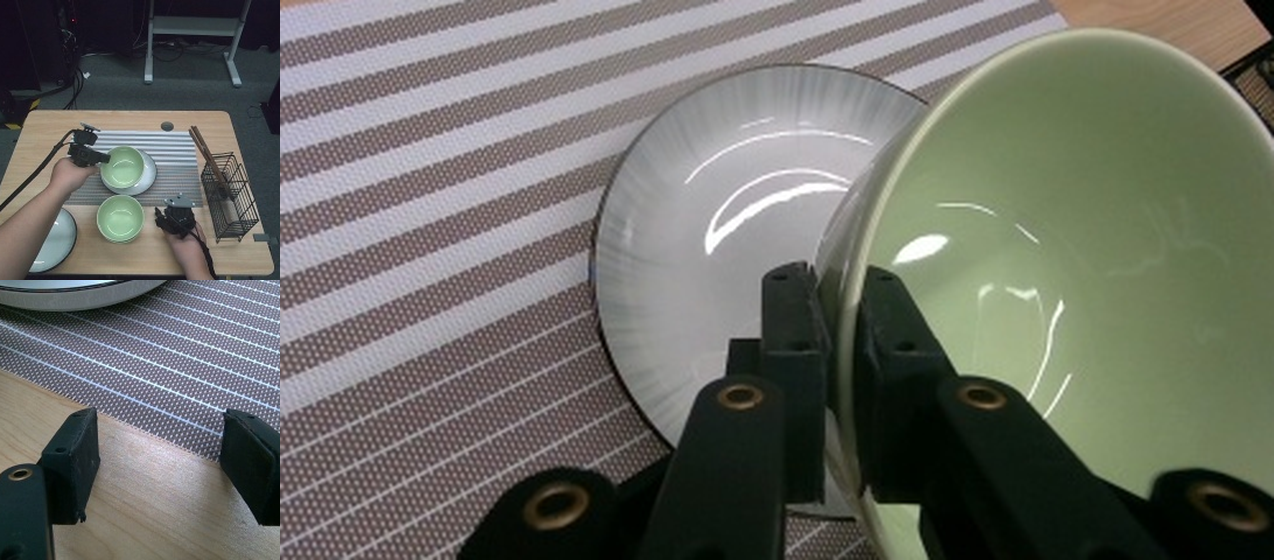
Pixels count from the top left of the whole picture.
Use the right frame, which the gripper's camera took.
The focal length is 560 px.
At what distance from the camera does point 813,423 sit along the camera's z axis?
3.15 inches

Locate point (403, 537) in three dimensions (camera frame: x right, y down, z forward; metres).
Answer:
(-0.121, 0.084, 0.176)

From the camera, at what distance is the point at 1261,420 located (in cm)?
14.6

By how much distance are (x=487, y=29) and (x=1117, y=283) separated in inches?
10.37

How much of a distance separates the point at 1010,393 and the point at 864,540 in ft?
0.540

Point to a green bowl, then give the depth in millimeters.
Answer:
(1101,309), 183 millimeters

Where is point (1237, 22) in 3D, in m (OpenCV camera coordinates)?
(0.309, -0.174, 0.372)

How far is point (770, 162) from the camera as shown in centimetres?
24.1

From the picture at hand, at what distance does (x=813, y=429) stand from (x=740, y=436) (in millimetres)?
18

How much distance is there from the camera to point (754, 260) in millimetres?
228

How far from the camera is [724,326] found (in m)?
0.216

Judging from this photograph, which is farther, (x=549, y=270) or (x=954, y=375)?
(x=549, y=270)

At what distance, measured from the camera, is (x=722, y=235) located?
0.742ft

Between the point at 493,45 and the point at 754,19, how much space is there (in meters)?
0.120

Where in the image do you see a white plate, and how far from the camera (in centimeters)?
(727, 230), 22.8 centimeters

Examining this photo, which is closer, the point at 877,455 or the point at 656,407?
the point at 877,455

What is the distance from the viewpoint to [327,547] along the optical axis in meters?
0.171

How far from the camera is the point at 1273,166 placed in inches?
5.24

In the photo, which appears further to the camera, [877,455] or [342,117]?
[342,117]
